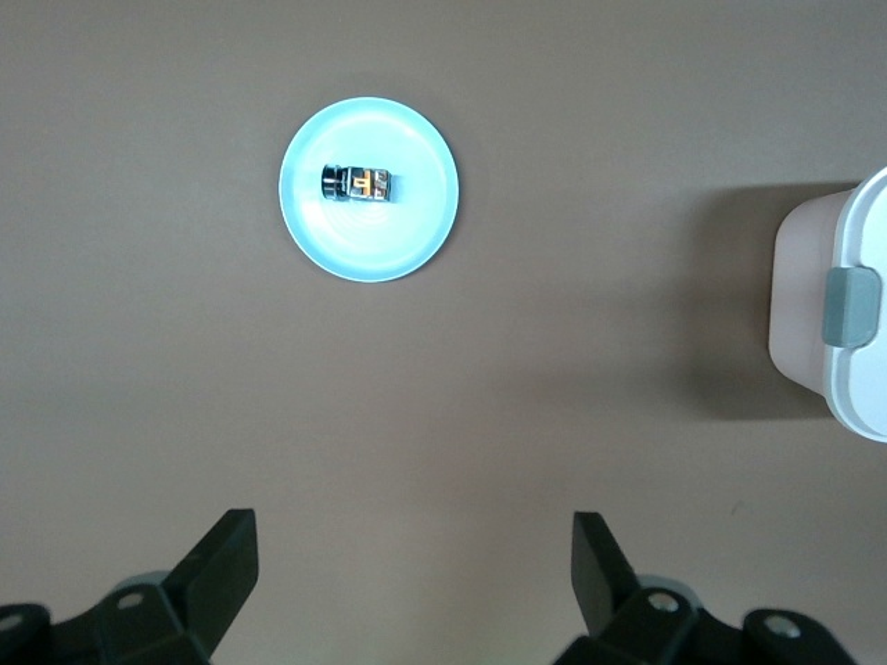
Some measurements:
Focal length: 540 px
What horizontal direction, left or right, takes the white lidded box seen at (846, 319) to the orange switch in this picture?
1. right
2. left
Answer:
2
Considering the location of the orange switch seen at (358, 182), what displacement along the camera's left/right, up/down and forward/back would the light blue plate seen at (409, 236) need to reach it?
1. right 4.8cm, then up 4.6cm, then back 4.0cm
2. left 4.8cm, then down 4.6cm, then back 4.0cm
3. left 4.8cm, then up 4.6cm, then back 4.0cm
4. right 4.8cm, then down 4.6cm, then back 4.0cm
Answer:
3
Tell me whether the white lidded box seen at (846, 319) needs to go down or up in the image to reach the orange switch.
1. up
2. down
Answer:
1
